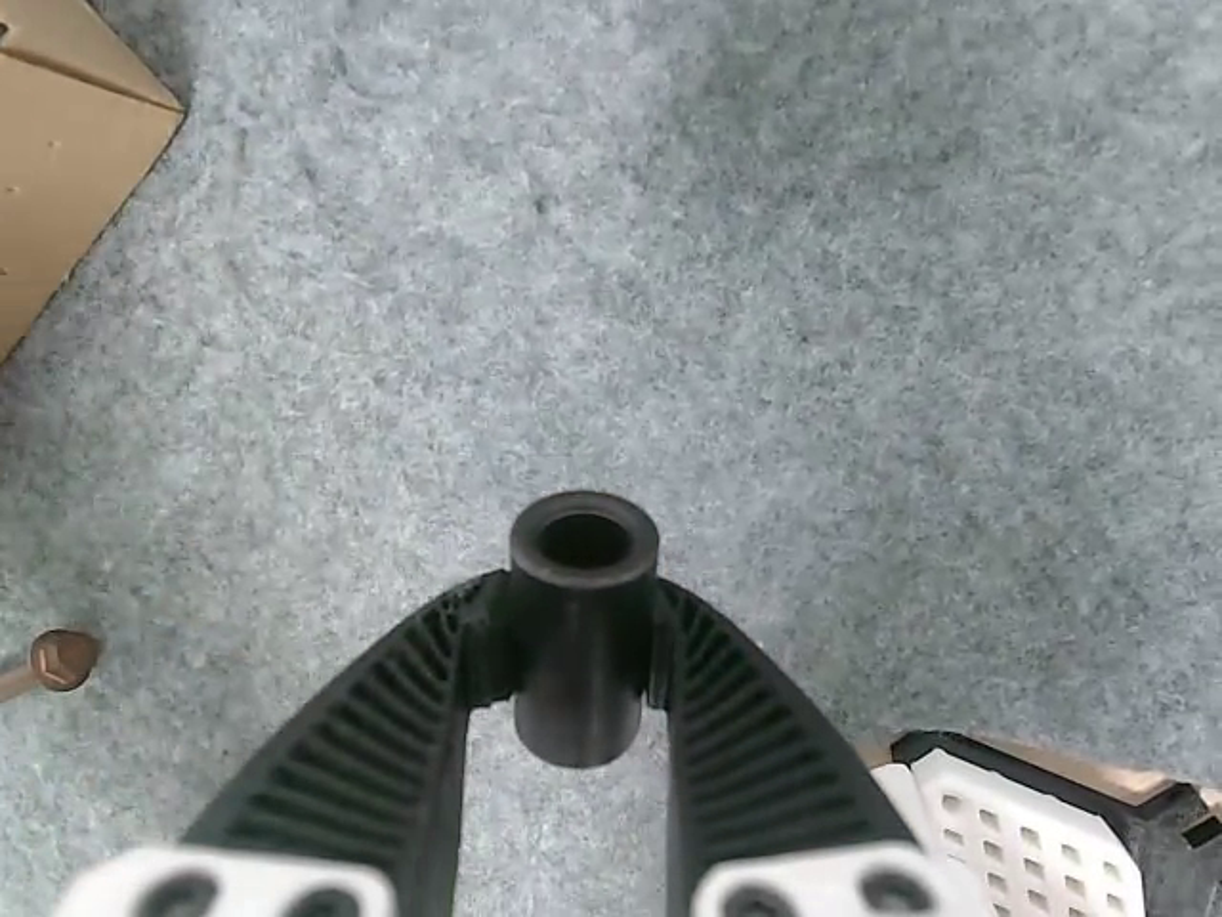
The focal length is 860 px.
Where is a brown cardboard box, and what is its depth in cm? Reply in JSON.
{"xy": [90, 119], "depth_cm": 22.9}
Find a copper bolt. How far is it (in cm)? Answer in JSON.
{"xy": [62, 663], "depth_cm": 27.6}
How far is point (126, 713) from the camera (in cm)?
29.2
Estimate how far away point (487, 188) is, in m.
0.24
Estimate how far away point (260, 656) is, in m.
0.28
